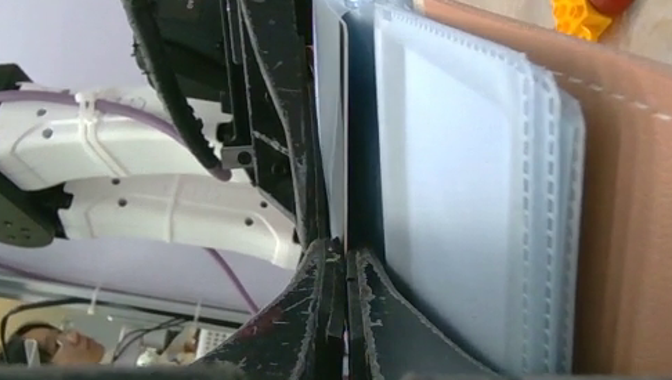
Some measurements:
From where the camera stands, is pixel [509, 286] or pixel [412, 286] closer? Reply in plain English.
From the camera's viewpoint, the closer of pixel [509, 286] and pixel [412, 286] is pixel [509, 286].
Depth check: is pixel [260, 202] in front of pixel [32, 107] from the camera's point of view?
No
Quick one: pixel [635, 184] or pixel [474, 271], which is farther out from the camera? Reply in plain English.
Given pixel [474, 271] and pixel [635, 184], the farther one from the lens is pixel [474, 271].
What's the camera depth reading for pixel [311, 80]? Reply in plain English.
Seen from the camera, pixel [311, 80] lies at a depth of 20.3 cm.
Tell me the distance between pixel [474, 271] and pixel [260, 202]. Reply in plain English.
The distance of pixel [474, 271] from pixel [260, 202] is about 39.8 cm.
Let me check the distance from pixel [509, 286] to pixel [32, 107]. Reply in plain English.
The 3D distance between pixel [509, 286] and pixel [32, 107] comes to 40.8 cm.
